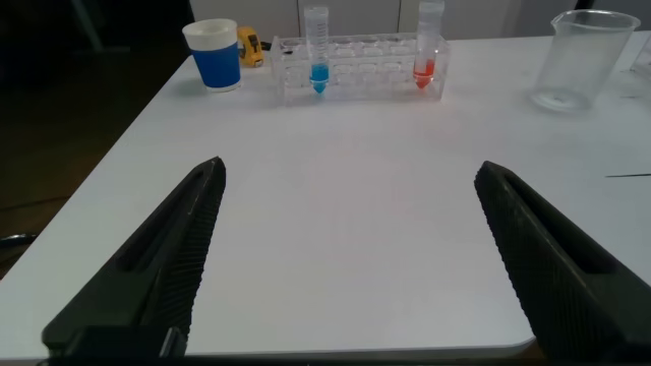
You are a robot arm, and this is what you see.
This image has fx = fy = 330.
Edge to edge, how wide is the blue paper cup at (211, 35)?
Around 6.3 cm, I'd say.

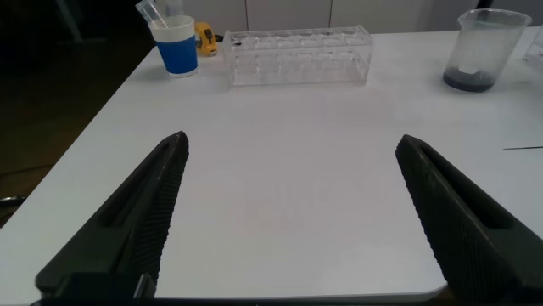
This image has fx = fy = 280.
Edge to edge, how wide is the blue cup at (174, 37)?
Around 6.2 cm, I'd say.

